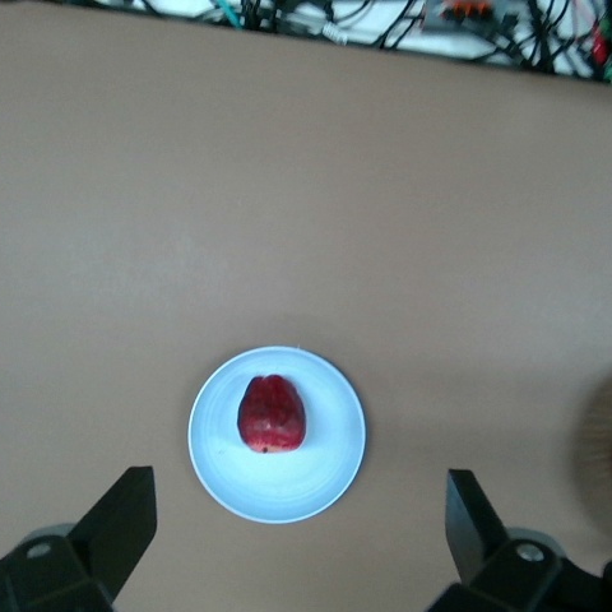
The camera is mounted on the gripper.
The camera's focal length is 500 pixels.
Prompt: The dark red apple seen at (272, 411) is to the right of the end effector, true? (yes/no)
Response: No

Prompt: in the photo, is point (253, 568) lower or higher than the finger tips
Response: Lower

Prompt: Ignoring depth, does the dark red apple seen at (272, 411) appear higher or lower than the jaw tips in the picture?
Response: Higher

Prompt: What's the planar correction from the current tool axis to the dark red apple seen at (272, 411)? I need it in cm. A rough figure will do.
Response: Left by 5 cm and down by 7 cm

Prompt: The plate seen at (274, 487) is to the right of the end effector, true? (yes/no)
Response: No

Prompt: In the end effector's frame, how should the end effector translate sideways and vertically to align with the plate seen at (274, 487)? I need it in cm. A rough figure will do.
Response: Left by 6 cm and down by 18 cm

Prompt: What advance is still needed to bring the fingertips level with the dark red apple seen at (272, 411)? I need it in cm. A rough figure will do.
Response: 34 cm

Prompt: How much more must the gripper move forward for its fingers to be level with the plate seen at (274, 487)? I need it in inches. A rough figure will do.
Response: 15 in

